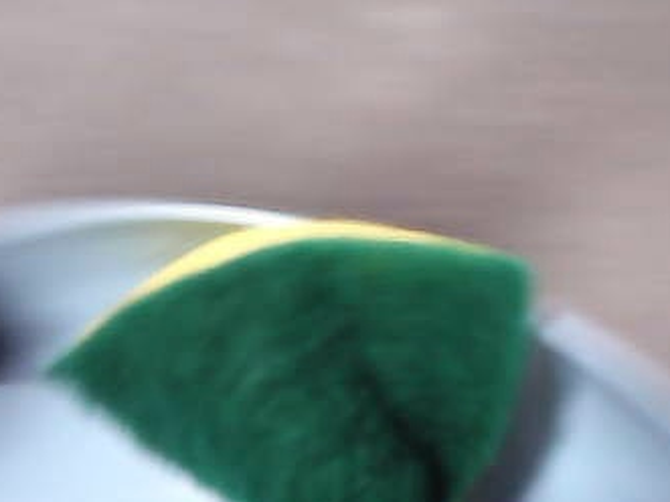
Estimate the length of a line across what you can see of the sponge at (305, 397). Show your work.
True size ≈ 4.6 cm
Edges: (230, 499), (428, 235)
Apparent size = √((428 - 230)² + (499 - 235)²) = 330 px
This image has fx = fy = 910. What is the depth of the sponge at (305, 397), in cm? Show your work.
Distance = focal length · true size / apparent size = 910 · 4.6 / 330 = 12.7 cm
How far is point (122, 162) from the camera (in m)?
0.391
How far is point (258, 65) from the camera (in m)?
0.413
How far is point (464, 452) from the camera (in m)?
0.132
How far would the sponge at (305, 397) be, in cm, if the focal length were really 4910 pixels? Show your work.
Distance = focal length · true size / apparent size = 4910 · 4.6 / 330 = 68.4 cm
